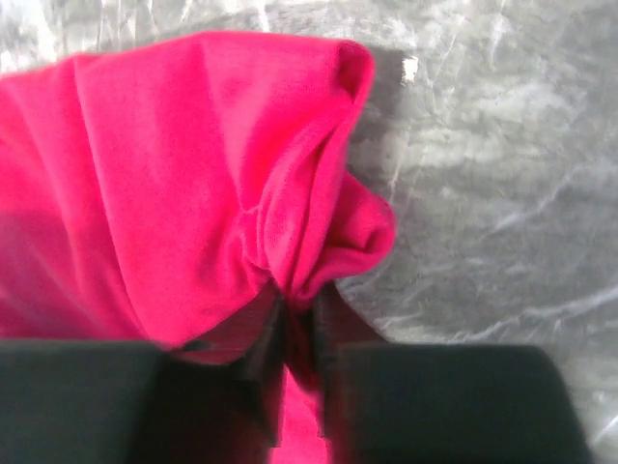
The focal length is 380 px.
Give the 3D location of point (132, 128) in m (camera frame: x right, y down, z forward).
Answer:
(-0.070, -0.039, 0.143)

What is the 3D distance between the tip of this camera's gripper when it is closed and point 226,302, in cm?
3.4

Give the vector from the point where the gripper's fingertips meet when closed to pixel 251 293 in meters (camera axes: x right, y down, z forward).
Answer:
(-0.020, 0.007, 0.002)

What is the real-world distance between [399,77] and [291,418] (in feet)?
0.464

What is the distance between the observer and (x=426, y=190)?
0.408 ft

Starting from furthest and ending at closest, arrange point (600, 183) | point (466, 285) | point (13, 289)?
point (13, 289) > point (466, 285) > point (600, 183)

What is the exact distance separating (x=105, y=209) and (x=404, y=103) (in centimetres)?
12.7

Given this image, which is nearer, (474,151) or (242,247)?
(474,151)

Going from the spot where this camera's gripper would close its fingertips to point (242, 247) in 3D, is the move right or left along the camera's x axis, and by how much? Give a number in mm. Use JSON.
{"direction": "left", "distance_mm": 23}

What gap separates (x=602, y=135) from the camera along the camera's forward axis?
0.332ft

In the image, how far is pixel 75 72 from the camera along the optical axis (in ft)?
0.483

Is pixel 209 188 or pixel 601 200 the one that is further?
pixel 209 188

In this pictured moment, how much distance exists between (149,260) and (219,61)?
84mm

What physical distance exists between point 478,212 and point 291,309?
0.069 metres

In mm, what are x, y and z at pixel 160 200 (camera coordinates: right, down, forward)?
(-61, -12, 149)

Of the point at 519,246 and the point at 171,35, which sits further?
the point at 171,35

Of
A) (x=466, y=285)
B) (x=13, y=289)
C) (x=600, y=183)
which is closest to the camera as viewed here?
(x=600, y=183)

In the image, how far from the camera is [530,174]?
4.38 inches

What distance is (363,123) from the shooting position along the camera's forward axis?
0.124m

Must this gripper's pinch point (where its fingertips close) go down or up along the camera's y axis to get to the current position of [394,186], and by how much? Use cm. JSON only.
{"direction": "up", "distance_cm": 3.3}

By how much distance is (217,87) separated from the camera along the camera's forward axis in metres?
0.129

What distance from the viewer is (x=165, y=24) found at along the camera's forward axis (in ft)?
0.458

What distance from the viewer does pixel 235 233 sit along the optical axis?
145mm

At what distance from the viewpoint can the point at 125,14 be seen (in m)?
0.145

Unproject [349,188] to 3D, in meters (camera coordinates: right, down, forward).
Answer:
(0.011, -0.013, 0.125)

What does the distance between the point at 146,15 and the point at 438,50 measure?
0.355ft
